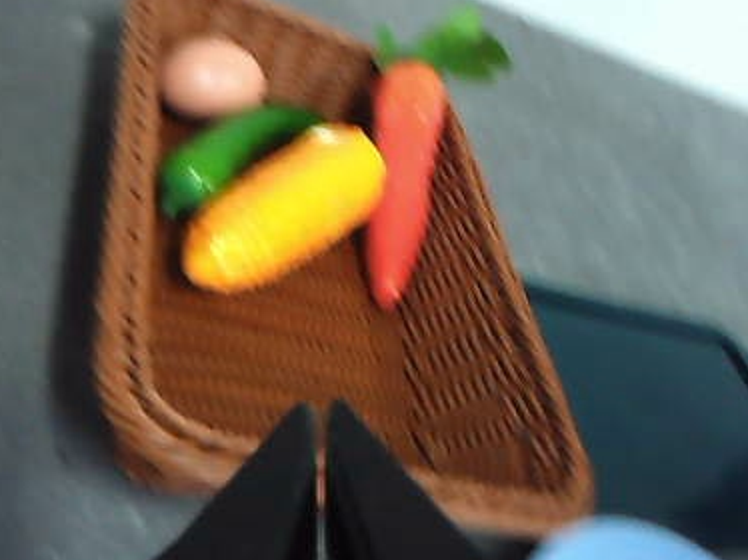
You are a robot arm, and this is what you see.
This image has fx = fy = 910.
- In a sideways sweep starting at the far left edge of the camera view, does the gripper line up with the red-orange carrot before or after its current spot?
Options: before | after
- after
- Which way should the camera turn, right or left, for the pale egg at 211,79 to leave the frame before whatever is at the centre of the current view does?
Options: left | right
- right
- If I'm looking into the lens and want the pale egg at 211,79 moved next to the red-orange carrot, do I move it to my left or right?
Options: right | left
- left
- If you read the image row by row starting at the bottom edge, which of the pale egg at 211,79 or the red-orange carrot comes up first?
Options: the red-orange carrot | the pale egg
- the red-orange carrot
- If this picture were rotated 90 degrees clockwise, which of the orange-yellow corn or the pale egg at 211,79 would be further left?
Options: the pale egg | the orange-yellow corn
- the orange-yellow corn
